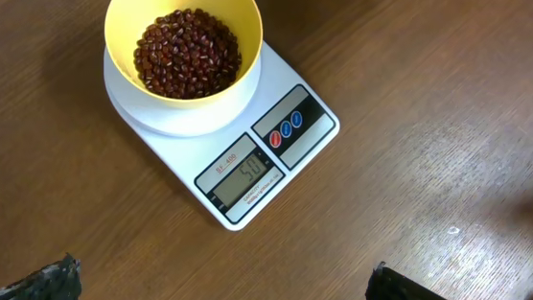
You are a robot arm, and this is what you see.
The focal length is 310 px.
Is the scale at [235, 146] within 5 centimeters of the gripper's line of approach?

yes

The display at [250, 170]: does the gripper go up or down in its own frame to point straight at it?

Shift down.

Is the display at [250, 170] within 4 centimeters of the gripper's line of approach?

no

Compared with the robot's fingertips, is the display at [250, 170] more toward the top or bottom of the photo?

The display at [250, 170] is closer to the top edge than the robot's fingertips.

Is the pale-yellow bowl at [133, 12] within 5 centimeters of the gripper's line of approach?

no

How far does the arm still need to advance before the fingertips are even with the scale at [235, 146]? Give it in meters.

0.198 meters from the fingertips.

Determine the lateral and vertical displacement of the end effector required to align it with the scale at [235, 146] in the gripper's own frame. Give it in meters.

It's 0.006 meters right and 0.033 meters down.

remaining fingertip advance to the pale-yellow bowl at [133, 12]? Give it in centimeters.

21.6 centimeters or so.

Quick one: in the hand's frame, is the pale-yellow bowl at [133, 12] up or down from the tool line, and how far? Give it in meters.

Move 0.077 meters up.

